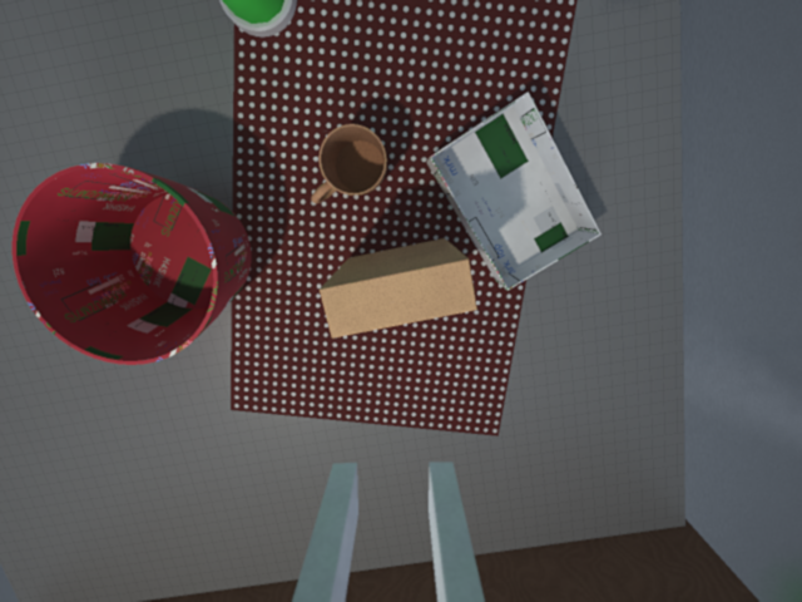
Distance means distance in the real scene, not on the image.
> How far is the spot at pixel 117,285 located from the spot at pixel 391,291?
40 cm.
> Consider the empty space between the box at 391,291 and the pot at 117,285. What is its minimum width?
12 cm.
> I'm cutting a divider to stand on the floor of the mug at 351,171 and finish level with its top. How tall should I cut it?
8 cm.
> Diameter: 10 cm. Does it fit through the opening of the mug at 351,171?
No.
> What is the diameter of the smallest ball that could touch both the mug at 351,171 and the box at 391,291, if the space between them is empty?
8 cm.
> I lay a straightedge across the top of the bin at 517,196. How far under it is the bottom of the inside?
6 cm.
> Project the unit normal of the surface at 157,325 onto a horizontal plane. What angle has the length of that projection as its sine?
82 degrees.
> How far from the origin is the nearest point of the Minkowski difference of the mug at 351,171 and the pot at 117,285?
10 cm.
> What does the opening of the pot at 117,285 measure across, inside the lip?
20 cm.
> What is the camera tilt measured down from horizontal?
76 degrees.
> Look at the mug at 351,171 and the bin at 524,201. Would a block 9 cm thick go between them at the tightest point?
No.
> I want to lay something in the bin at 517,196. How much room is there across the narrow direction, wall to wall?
13 cm.
